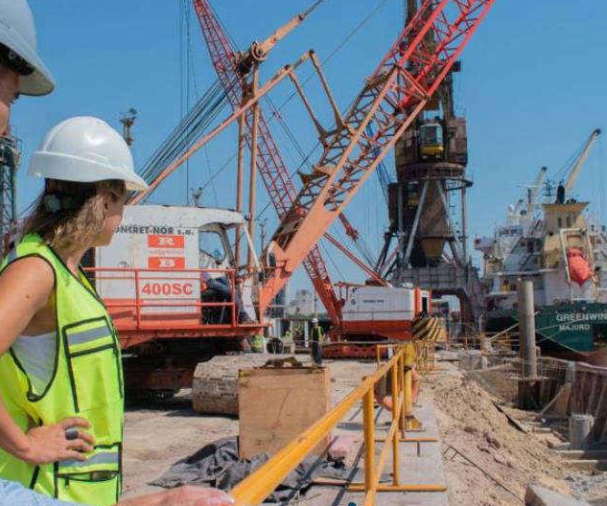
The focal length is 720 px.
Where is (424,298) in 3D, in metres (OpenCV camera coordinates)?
(4.76, 1.80, 28.20)

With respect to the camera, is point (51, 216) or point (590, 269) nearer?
point (51, 216)

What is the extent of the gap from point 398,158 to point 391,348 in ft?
100

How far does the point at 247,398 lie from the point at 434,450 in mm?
1967

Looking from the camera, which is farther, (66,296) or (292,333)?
(292,333)

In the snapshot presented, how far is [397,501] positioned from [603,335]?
1227 inches

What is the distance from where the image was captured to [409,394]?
8.75m

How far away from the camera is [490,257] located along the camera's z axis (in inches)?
1753

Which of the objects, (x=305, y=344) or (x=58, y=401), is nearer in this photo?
(x=58, y=401)

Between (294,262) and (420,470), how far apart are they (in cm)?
1697

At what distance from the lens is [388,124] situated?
27174mm

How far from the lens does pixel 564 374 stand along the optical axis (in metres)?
23.3

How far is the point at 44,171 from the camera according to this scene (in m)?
2.39

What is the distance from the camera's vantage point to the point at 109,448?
7.11ft

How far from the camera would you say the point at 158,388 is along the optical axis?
1251cm

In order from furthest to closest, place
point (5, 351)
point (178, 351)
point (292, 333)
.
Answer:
1. point (292, 333)
2. point (178, 351)
3. point (5, 351)

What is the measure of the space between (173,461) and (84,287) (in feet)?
19.1

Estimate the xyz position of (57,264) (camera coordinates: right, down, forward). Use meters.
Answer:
(-0.74, 0.04, 2.14)

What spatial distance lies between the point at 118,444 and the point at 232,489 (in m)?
0.84

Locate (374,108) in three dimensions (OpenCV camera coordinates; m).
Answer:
(2.63, -5.34, 26.68)

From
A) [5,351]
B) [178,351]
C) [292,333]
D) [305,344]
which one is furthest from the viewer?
[292,333]

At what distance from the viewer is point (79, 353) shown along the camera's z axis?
2.09 metres

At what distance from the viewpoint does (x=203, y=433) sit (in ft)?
31.3
